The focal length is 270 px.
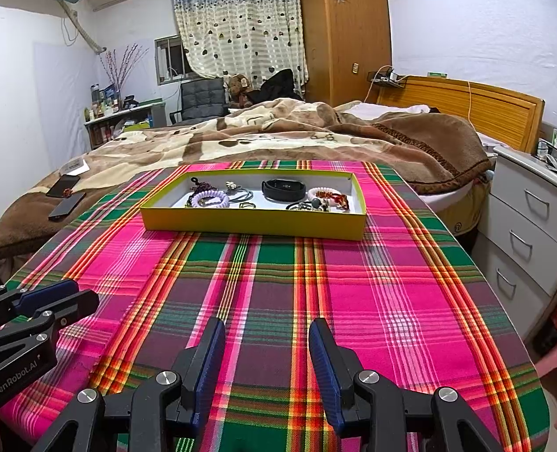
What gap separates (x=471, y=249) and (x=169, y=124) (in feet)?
8.50

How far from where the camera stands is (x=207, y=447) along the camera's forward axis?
0.11 metres

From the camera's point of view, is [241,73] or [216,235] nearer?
[216,235]

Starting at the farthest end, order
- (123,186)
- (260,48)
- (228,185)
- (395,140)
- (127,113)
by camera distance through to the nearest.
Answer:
(260,48) > (127,113) > (395,140) > (123,186) > (228,185)

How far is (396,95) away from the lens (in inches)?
69.40

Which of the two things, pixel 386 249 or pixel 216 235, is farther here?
pixel 216 235

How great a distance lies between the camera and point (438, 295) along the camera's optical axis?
0.706 feet

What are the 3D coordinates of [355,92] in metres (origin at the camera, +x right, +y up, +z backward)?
(0.625, 1.096, -1.961)

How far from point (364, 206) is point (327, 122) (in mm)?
1228

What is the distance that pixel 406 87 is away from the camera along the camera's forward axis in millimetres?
1623

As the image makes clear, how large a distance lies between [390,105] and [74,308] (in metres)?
2.23

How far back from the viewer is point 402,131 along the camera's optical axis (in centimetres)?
97.1

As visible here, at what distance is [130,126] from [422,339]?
2.65 meters

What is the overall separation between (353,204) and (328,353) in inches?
12.48

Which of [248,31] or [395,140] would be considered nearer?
[395,140]

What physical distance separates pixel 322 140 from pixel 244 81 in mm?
1764

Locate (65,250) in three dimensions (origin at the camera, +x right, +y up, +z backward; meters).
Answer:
(-0.306, -0.025, -0.303)

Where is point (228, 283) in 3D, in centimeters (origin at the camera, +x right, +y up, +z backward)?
(-4.5, -5.2, -24.1)

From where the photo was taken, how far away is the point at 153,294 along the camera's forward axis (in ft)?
0.75

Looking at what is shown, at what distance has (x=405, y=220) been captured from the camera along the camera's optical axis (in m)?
0.34

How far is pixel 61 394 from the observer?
4.80 inches

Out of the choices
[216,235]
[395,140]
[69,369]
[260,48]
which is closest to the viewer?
[69,369]

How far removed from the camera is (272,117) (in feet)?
4.75
